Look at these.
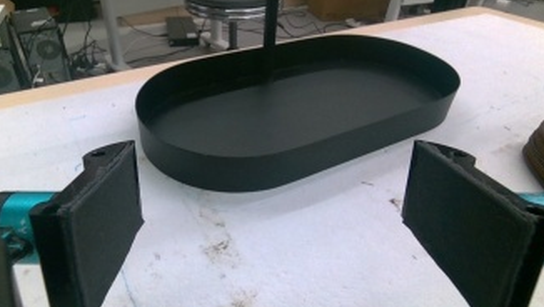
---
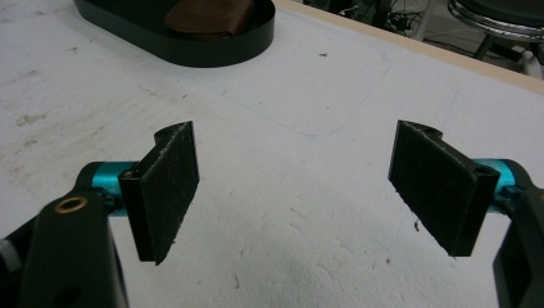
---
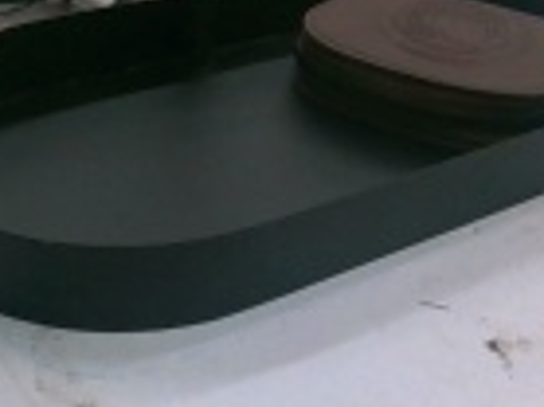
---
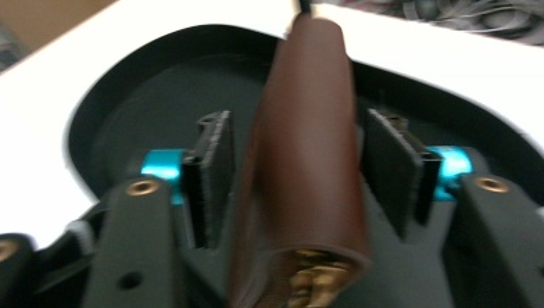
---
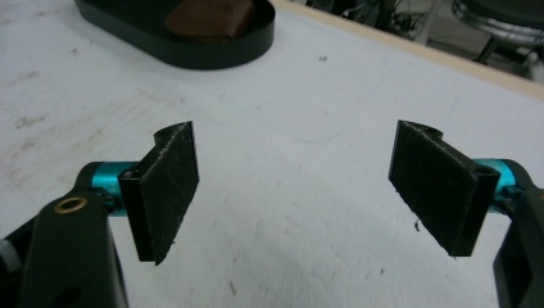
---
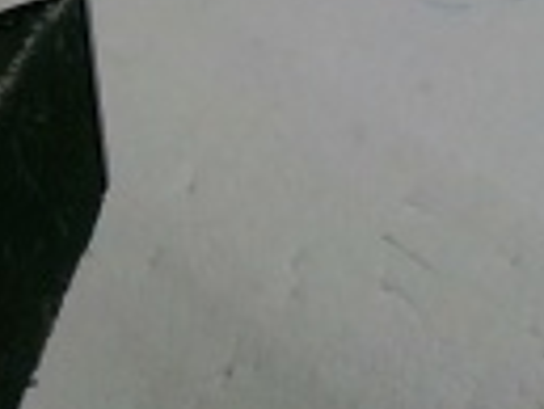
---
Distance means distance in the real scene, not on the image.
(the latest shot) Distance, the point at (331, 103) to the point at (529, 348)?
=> Straight line: 0.070 m.
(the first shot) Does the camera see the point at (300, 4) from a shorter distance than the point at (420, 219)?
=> No.
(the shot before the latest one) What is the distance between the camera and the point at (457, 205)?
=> Maybe 0.079 m.
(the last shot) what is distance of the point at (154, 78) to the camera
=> Depth: 0.214 m.
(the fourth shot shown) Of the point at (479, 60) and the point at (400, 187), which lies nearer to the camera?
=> The point at (400, 187), it seems.
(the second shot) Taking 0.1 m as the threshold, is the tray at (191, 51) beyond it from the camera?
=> Yes.
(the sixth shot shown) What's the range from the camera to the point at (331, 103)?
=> I'd estimate 0.210 m.
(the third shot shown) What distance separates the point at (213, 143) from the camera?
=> Close to 0.322 m.
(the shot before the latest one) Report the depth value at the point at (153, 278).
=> 0.156 m from the camera.
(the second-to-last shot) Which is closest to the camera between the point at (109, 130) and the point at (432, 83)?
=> Should be the point at (109, 130).
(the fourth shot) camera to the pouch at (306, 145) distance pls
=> Maybe 0.083 m.
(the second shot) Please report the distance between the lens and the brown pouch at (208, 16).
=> 0.310 m.
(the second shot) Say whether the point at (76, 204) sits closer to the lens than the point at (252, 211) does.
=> Yes.
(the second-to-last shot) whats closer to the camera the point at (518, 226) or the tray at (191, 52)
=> Pretty sure it's the point at (518, 226).
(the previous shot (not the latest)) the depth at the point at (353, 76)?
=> Around 0.295 m.
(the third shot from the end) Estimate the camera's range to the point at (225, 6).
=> About 0.320 m from the camera.
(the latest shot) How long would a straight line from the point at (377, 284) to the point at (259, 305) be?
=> ~0.024 m
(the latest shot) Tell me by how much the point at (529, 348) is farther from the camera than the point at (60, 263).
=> Just about 0.077 m.
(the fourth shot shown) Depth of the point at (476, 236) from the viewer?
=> 0.063 m.
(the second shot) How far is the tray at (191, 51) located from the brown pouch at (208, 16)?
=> It's about 0.061 m.
